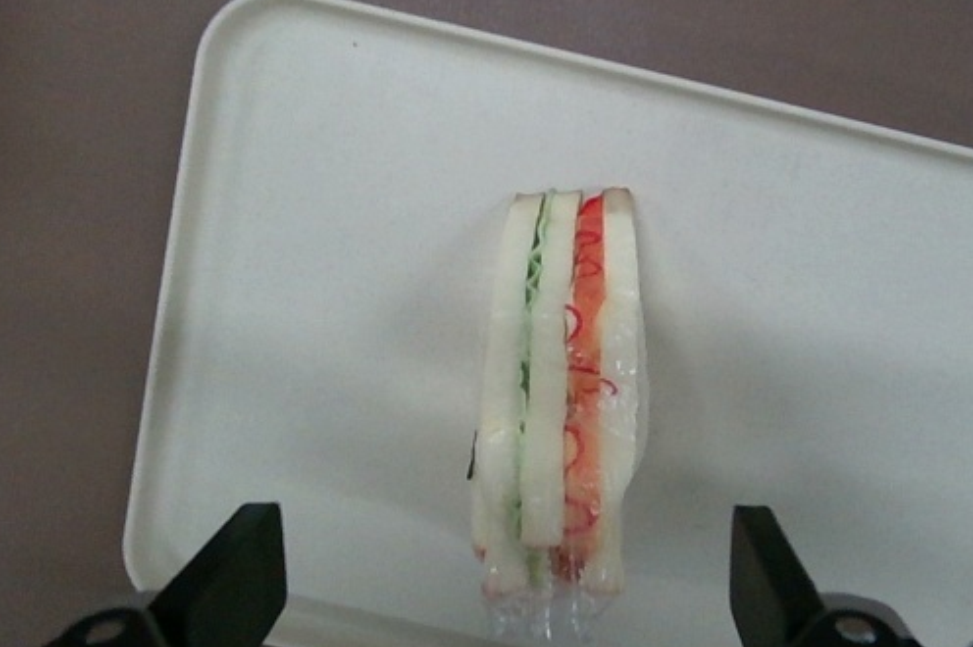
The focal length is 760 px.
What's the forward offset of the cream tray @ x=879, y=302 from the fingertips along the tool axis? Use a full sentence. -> Ignoring sideways offset, the cream tray @ x=879, y=302 is ahead of the fingertips along the gripper's axis by 13.8 cm.
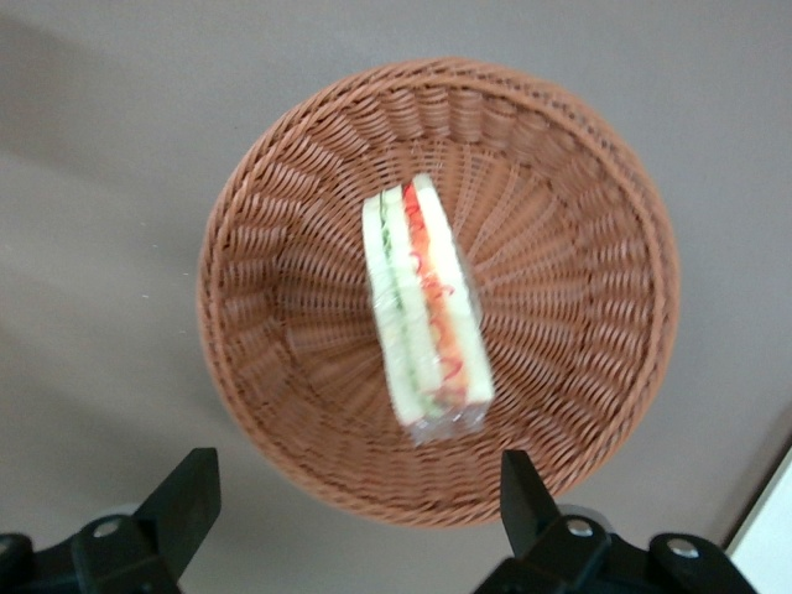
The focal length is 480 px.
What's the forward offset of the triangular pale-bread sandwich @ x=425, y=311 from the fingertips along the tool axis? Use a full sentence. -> Ignoring sideways offset, the triangular pale-bread sandwich @ x=425, y=311 is ahead of the fingertips along the gripper's axis by 8.6 cm.
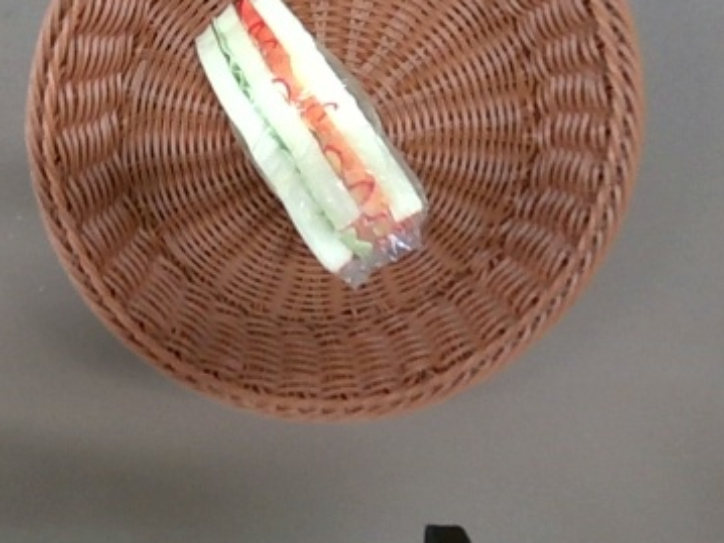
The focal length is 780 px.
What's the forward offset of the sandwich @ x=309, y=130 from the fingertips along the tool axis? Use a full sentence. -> Ignoring sideways offset, the sandwich @ x=309, y=130 is ahead of the fingertips along the gripper's axis by 18.2 cm.
